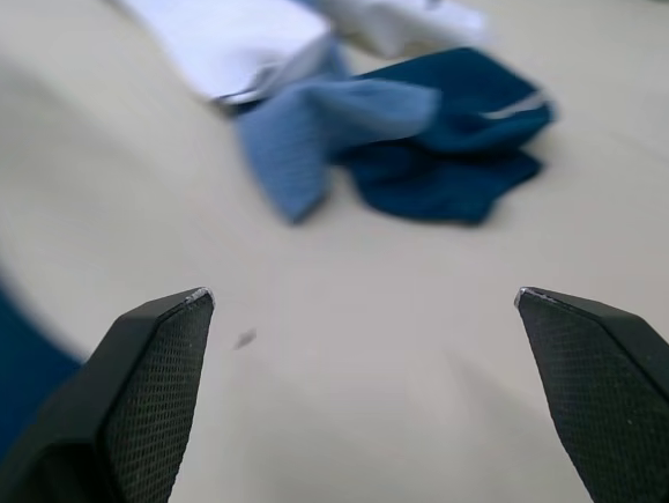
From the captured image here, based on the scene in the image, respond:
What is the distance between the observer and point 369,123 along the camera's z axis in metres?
0.189

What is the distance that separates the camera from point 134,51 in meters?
0.275

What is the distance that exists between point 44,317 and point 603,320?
7.00 inches

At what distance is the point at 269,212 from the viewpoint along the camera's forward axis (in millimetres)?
204

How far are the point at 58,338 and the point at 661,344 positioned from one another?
175 mm

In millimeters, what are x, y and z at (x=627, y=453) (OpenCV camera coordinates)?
(43, 30, 66)

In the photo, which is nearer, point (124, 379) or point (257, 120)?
point (124, 379)

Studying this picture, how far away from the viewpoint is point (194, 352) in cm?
9.0

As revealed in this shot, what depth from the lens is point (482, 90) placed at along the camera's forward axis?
9.34 inches

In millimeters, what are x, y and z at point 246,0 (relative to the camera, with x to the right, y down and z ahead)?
(-53, -150, 271)

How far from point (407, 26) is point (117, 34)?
0.181m

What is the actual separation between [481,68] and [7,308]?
0.802ft

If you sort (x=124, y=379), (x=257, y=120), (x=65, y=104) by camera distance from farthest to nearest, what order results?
(x=65, y=104) → (x=257, y=120) → (x=124, y=379)

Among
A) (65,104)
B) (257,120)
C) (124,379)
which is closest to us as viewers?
(124,379)

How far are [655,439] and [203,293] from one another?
8.1cm

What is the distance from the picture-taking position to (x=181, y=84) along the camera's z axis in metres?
0.256

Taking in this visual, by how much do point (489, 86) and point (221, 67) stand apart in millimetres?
145

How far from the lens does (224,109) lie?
24.5 cm

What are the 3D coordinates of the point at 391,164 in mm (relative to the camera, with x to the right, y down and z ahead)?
(27, -41, 215)

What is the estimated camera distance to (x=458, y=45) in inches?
10.65

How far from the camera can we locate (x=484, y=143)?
0.697ft

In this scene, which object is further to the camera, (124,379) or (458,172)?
(458,172)

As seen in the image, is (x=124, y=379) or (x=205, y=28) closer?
(x=124, y=379)
